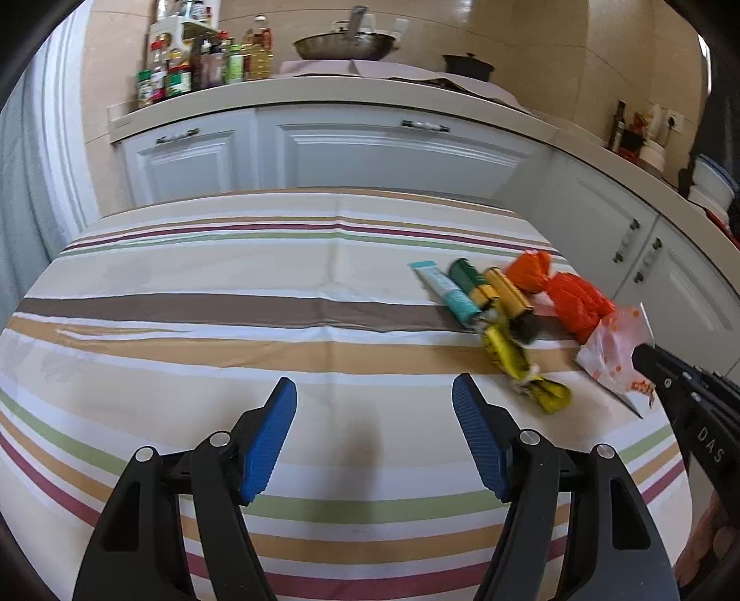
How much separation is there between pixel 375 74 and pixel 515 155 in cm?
43.1

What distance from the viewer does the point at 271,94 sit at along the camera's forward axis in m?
0.447

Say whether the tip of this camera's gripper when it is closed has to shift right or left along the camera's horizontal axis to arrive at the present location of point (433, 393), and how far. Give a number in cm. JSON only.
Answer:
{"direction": "right", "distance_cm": 3.5}

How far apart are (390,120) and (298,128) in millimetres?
209

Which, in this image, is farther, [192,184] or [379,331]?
[192,184]

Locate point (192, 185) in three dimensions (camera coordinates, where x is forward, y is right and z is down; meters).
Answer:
(0.550, -0.453, -0.313)

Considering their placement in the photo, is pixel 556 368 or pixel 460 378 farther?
pixel 556 368

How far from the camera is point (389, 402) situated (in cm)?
15.3

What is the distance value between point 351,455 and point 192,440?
8.7 cm

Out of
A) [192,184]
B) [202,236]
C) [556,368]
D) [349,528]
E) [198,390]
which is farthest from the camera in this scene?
[192,184]

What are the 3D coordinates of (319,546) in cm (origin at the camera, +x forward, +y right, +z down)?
(9.2, -2.4, 10.5)

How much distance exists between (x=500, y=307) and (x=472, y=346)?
0.130 ft

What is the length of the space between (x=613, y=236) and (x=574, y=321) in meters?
0.529

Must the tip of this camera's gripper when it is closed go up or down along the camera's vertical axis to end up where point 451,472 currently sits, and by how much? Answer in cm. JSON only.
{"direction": "down", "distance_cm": 4.8}

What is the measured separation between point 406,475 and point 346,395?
55 millimetres

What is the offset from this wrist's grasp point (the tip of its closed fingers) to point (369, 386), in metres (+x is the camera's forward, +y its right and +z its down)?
(0.029, -0.002, 0.009)

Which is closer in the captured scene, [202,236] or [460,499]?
[460,499]

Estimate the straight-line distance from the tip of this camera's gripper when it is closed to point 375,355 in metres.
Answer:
0.046

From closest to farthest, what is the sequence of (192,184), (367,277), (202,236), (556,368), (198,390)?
1. (198,390)
2. (556,368)
3. (367,277)
4. (202,236)
5. (192,184)

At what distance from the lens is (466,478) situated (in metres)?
0.122

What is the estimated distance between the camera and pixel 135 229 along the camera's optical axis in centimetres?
27.1

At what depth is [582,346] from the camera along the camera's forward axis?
198 mm

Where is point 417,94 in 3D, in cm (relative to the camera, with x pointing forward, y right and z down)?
(49.3, 9.7, -48.4)

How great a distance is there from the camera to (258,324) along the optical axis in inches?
7.24

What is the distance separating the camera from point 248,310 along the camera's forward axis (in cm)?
19.1

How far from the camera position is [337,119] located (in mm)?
528

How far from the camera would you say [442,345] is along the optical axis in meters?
0.187
